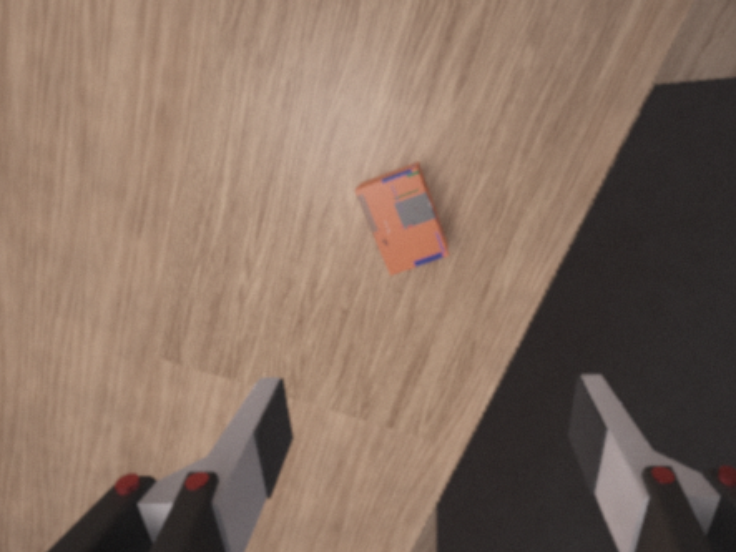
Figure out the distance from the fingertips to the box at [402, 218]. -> ~29.1 centimeters
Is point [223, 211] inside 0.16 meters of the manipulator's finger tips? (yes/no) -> no
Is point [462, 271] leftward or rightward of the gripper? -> right
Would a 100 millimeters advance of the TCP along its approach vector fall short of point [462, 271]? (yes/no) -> yes
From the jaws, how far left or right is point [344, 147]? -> 8.0 centimeters left
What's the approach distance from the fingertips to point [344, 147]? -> ~33.7 centimeters
